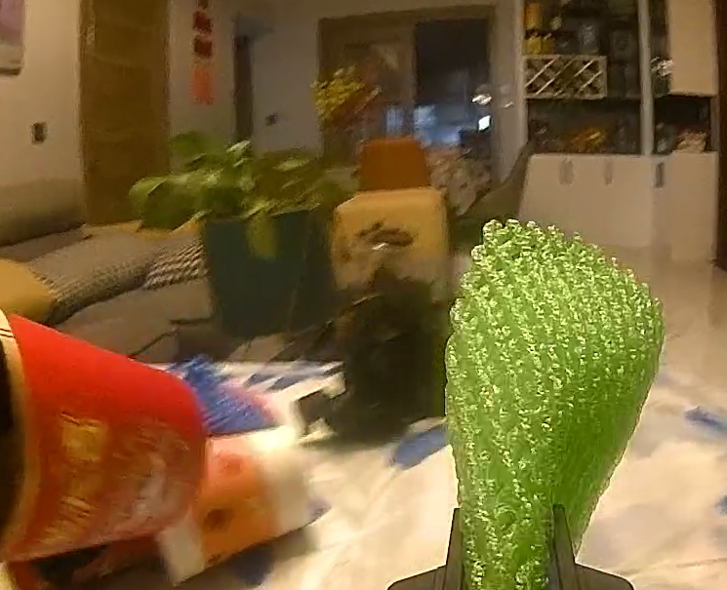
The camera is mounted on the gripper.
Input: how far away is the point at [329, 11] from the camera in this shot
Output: About 494 centimetres
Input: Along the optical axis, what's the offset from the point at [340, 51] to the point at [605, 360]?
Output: About -493 centimetres
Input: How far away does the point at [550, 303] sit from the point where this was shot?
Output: About 15 centimetres
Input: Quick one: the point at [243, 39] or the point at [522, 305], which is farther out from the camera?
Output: The point at [243, 39]
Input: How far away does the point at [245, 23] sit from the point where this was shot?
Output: About 466 centimetres
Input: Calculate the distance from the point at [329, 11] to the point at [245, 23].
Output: About 76 centimetres
